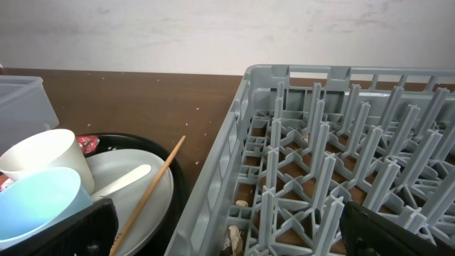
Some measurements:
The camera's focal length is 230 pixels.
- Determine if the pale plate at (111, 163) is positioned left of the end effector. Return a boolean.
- true
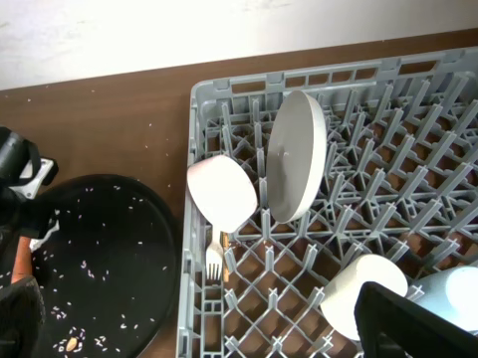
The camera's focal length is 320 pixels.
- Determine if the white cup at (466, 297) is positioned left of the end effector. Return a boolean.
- false
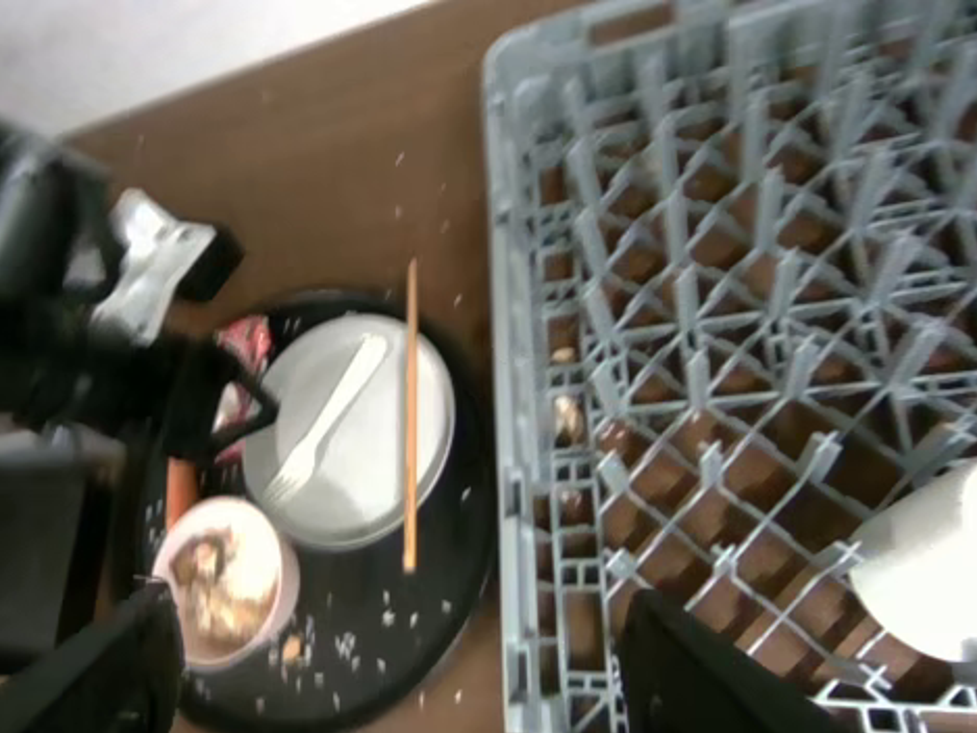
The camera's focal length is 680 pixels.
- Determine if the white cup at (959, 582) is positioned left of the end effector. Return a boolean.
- false
